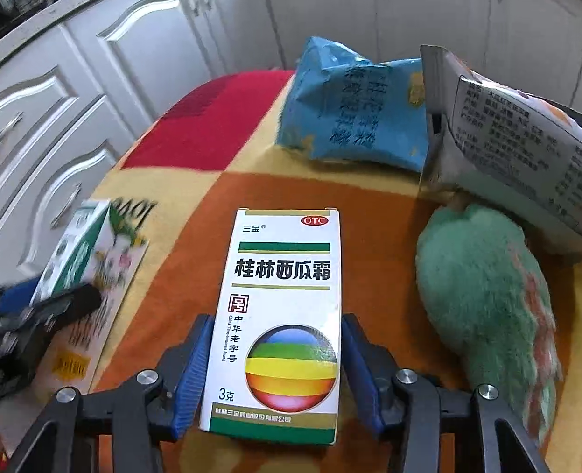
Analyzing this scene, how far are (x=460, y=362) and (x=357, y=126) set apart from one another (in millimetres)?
138

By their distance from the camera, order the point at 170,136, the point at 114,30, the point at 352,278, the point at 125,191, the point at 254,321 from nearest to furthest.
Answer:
the point at 254,321 → the point at 352,278 → the point at 125,191 → the point at 170,136 → the point at 114,30

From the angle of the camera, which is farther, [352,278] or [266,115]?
[266,115]

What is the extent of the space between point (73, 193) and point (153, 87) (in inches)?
13.15

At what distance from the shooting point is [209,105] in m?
0.27

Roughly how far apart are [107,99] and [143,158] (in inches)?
16.75

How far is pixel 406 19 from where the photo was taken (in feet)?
2.63

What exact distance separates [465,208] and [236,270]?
0.10 m

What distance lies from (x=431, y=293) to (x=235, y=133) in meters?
0.19

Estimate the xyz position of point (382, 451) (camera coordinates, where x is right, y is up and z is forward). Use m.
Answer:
(0.040, -0.088, 0.091)

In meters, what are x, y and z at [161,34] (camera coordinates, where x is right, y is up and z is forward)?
(-0.319, 0.528, 0.551)

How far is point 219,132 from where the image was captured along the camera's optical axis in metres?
0.23

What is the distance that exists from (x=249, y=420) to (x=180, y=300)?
8.6cm

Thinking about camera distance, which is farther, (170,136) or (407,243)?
(170,136)

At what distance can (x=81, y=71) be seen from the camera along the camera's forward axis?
1.294ft

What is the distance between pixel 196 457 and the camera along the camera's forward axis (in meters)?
0.10

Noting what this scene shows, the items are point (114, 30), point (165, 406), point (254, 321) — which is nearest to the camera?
point (165, 406)

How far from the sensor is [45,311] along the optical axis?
0.315 ft

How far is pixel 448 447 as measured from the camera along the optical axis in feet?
0.28

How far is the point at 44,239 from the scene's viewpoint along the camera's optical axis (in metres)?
0.41

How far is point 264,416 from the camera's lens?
0.08 meters

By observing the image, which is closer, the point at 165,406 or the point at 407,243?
the point at 165,406

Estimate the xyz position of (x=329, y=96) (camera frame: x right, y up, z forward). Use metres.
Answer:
(0.024, 0.085, 0.160)
